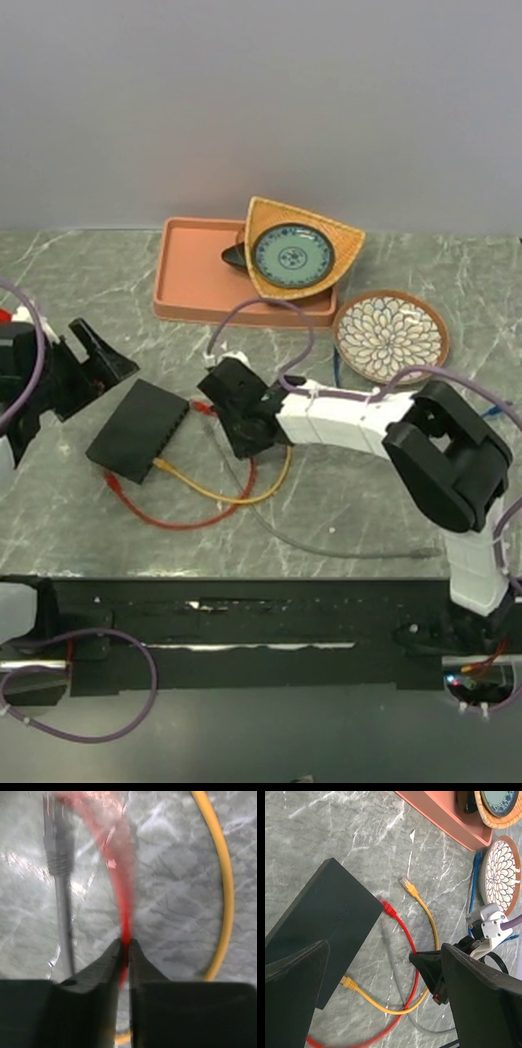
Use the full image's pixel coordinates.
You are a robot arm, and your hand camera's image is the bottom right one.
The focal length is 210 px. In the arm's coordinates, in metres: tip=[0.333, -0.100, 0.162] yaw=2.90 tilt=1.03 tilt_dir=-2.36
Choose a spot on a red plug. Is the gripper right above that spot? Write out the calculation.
Red plug: at (388, 908)
Going straight down, the gripper lands at: (318, 930)
Gap right in the picture ≈ 0.118 m
Gap up in the picture ≈ 0.025 m
Picture right, in the arm's axes = (cos(yaw), sin(yaw)) = (cos(2.90), sin(2.90)) = (-0.971, 0.239)
Picture up, in the arm's axes = (-sin(yaw), cos(yaw)) = (-0.239, -0.971)
Move = gap right × picture right + gap up × picture up = 0.118 × (-0.971, 0.239) + 0.025 × (-0.239, -0.971) = (-0.121, 0.004) m
New position = tip + move = (0.333, -0.100) + (-0.121, 0.004) = (0.212, -0.096) m
Distance to move = √((-0.121)² + 0.004²) = 0.121 m
Lined up (within 0.02 m)? 0.121 ≥ 0.02, so no
